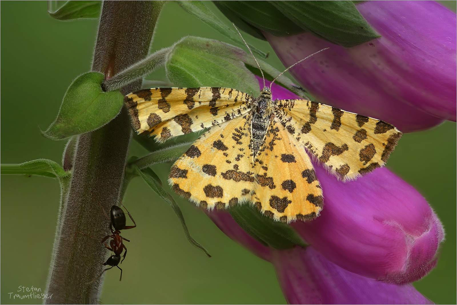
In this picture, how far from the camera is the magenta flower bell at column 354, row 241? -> Approximately 0.074 m.
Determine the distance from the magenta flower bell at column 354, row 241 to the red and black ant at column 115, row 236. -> Around 0.038 m, point to point.
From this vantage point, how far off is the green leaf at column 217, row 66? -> Estimated at 0.073 m.
